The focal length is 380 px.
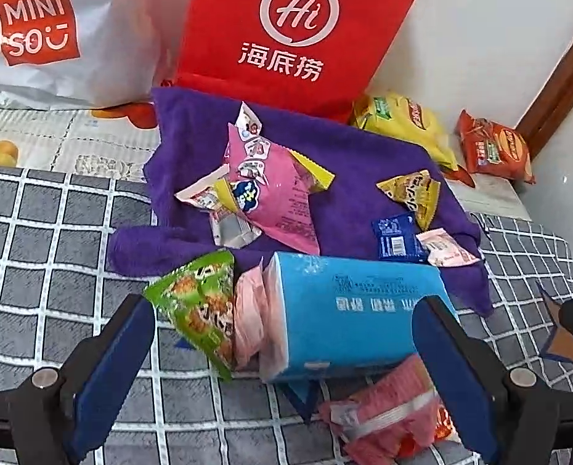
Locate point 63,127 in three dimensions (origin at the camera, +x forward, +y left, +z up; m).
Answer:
(0.342, 0.239, 0.107)

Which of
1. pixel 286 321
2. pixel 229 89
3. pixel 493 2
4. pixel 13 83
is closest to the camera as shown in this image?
pixel 286 321

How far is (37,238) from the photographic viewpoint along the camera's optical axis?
26.2 centimetres

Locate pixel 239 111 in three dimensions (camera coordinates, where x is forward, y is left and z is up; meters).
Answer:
(0.405, 0.053, 0.135)

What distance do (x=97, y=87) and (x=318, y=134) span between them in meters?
0.263

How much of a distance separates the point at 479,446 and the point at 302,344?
0.175 m

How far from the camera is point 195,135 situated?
1.208ft

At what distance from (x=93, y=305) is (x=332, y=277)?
0.178 m

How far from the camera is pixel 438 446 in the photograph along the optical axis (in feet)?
0.875

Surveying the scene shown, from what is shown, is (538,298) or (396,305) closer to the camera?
(396,305)

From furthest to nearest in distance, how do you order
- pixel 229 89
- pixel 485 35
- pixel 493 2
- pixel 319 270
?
pixel 485 35, pixel 493 2, pixel 229 89, pixel 319 270

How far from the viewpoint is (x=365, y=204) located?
425 mm

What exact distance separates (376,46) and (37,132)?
38.8 centimetres

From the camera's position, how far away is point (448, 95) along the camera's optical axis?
0.604m

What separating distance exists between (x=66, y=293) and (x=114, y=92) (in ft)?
0.774

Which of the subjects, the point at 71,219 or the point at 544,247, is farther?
the point at 544,247

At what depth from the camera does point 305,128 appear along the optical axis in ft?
1.441

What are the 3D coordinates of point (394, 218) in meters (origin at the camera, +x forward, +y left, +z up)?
(0.397, -0.116, 0.013)

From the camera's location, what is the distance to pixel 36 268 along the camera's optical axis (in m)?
0.248

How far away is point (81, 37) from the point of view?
0.942 ft

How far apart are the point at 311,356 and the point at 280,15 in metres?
0.328

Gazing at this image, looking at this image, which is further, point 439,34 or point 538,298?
point 439,34

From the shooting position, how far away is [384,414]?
22.8 cm
